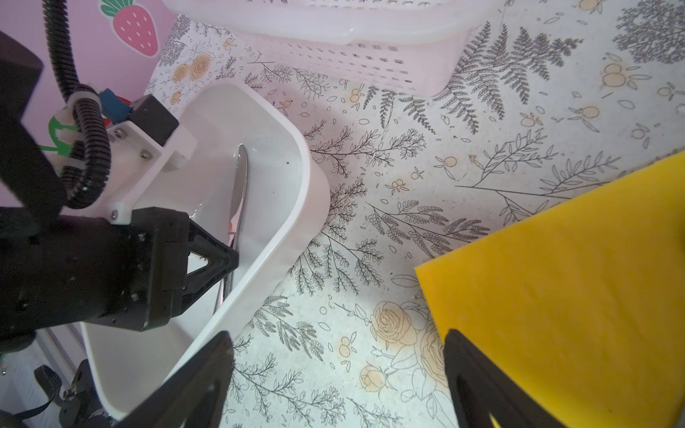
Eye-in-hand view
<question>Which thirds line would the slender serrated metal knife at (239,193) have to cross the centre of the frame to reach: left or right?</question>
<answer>right</answer>
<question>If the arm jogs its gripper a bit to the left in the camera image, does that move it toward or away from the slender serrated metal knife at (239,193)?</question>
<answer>toward</answer>
